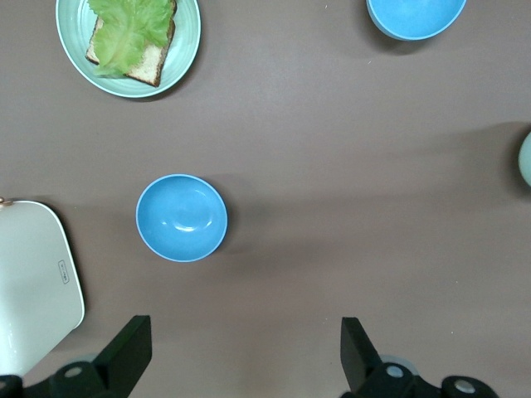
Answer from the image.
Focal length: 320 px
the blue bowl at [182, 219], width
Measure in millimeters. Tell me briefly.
The blue bowl at [182, 219] measures 134 mm across.
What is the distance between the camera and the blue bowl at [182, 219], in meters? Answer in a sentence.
The range from the camera to the blue bowl at [182, 219] is 0.509 m.
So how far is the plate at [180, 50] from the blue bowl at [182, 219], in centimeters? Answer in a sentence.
Measured in 3D, the distance from the plate at [180, 50] to the blue bowl at [182, 219] is 25.2 cm.
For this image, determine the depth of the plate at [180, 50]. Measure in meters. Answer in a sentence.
From where the picture was taken, the plate at [180, 50] is about 0.467 m away.
